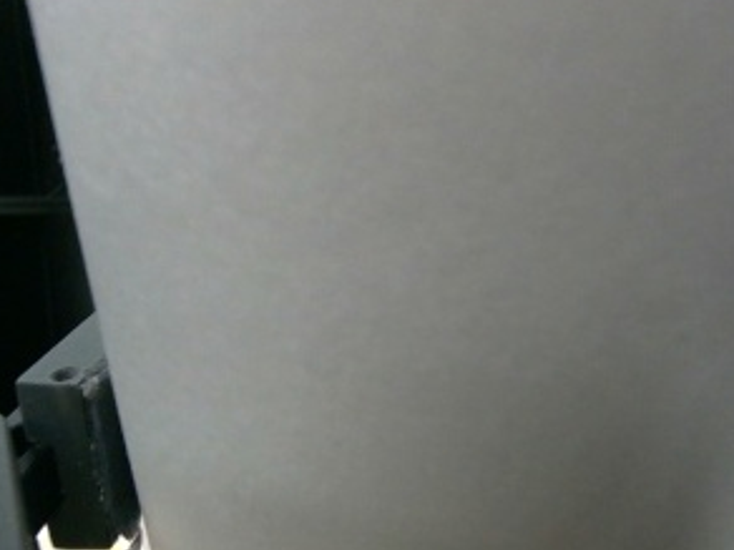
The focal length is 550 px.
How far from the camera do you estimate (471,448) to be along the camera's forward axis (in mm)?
48

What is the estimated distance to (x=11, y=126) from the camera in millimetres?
1219

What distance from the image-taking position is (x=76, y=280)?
1.371 meters

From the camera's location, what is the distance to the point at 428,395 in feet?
0.152

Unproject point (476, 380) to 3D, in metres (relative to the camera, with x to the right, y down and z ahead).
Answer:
(0.009, 0.009, 0.046)

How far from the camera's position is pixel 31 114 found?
126.5cm

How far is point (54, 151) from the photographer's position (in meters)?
1.310

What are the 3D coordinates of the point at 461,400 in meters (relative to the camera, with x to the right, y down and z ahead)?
(0.008, 0.011, 0.046)

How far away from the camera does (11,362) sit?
1242 millimetres

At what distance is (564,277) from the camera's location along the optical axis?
0.042 m

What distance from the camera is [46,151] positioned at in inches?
50.77
